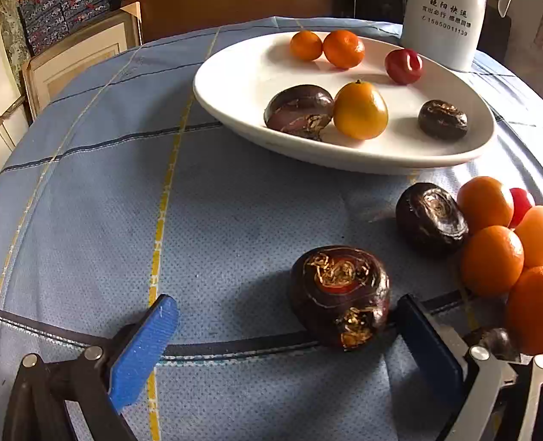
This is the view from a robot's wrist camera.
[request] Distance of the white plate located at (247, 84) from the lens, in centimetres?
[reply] ~21.8 centimeters
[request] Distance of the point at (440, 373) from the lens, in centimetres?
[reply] ~6.2 centimeters
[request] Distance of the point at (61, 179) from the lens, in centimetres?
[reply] ~17.8 centimeters
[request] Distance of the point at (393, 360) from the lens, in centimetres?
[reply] ~9.4 centimeters
